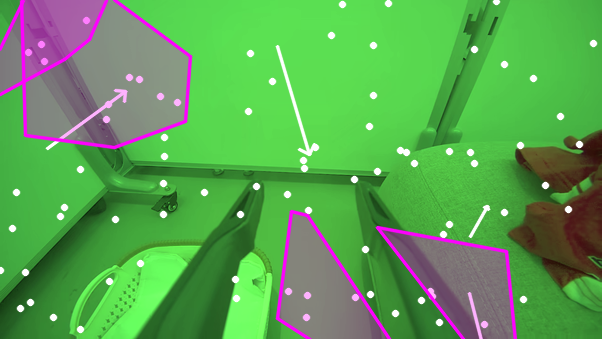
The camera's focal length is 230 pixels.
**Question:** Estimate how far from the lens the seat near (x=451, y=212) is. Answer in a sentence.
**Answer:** The seat near (x=451, y=212) sits 266 mm from the camera.

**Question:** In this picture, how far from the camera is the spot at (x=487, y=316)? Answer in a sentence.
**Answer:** The z-distance from the camera to the spot at (x=487, y=316) is 188 mm.

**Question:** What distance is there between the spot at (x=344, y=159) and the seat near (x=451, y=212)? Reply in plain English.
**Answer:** Straight-line distance, the spot at (x=344, y=159) to the seat near (x=451, y=212): 445 mm.

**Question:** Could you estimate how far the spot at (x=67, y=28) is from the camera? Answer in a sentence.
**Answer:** Relative to the camera, the spot at (x=67, y=28) sits at a depth of 526 mm.

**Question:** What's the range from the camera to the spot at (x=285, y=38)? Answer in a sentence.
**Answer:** The distance from the camera to the spot at (x=285, y=38) comes out to 513 mm.

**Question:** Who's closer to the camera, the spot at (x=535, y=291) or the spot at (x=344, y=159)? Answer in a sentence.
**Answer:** Checking the spot at (x=535, y=291) against the spot at (x=344, y=159), the one with less depth is the spot at (x=535, y=291).

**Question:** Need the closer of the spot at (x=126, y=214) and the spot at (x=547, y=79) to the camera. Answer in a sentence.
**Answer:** Checking the spot at (x=126, y=214) against the spot at (x=547, y=79), the one with less depth is the spot at (x=547, y=79).

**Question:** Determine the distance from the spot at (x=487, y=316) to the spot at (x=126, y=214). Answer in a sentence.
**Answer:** The estimated distance from the spot at (x=126, y=214) to the spot at (x=487, y=316) is 859 mm.

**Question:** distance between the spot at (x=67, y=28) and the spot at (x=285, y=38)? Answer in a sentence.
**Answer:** The distance separating the spot at (x=67, y=28) and the spot at (x=285, y=38) is roughly 539 mm.

